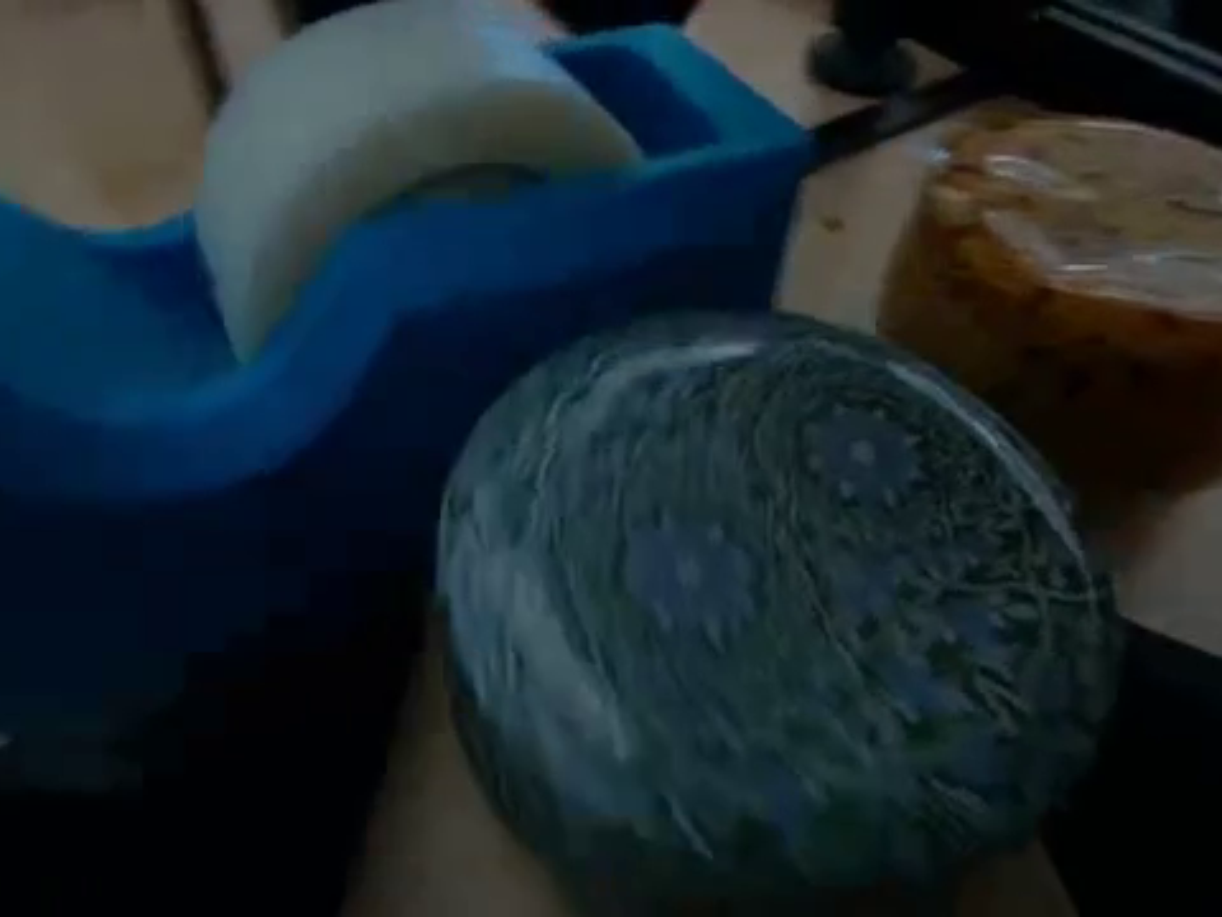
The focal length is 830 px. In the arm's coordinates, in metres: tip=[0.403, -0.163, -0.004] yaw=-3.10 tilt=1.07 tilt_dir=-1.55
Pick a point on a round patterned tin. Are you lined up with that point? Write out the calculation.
Round patterned tin: pixel (770, 599)
Going straight down, the gripper lands at: (677, 603)
Gap right in the picture: about 0.001 m
Gap up in the picture: about -0.023 m
Picture right, in the arm's axes = (cos(yaw), sin(yaw)) = (cos(-3.10), sin(-3.10)) = (-0.999, -0.042)
Picture up, in the arm's axes = (-sin(yaw), cos(yaw)) = (0.042, -0.999)
Move = gap right * picture right + gap up * picture up = 0.001 * (-0.999, -0.042) + (-0.023) * (0.042, -0.999) = (-0.002, 0.023) m
New position = tip + move = (0.403, -0.163) + (-0.002, 0.023) = (0.401, -0.140) m
Distance to move = sqrt((-0.002)^2 + 0.023^2) = 0.023 m
Lined up (within 0.02 m)? 0.023 >= 0.02, so no
